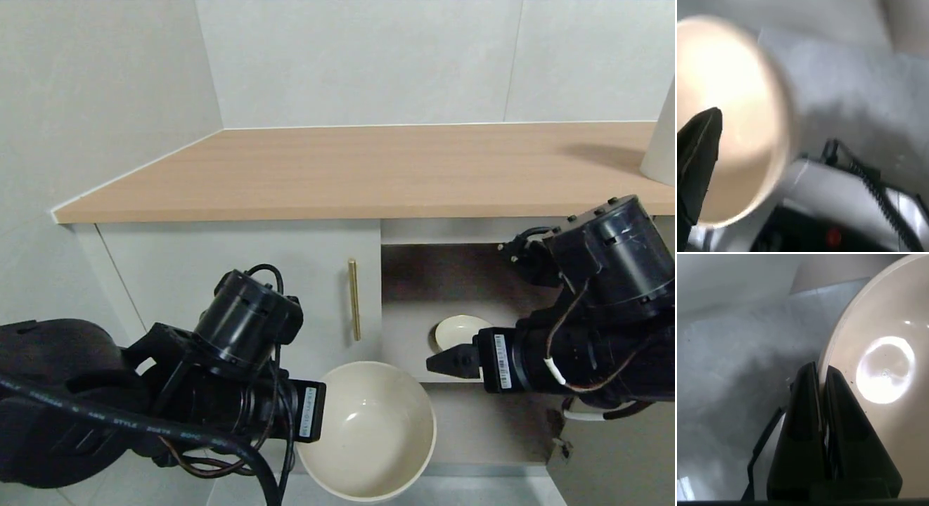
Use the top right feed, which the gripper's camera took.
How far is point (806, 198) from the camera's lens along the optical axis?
23.58 inches

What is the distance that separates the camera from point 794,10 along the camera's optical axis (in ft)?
1.917

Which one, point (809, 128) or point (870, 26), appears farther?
point (809, 128)

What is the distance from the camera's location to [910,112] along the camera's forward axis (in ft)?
2.497

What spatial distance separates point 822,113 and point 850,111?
8.1 cm

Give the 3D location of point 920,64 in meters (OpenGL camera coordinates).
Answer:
(0.299, 0.158, -0.761)

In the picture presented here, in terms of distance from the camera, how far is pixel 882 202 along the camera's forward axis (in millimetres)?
526

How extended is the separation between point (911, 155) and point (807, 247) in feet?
1.145

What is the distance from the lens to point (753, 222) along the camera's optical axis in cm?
64.9

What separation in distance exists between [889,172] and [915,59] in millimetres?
298

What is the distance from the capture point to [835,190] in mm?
571

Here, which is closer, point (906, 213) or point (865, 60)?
point (906, 213)

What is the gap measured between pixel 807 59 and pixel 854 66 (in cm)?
13.9

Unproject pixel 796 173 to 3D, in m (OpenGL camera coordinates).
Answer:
(-0.012, -0.095, -0.607)

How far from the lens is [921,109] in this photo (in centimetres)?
75.1

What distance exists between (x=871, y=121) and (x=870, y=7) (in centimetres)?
39.4

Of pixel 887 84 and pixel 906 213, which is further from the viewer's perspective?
pixel 887 84

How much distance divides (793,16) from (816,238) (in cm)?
45.3

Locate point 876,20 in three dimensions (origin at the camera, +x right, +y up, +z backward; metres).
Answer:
(0.122, 0.174, -0.495)

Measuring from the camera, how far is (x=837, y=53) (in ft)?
2.744

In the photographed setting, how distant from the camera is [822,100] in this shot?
2.784 ft
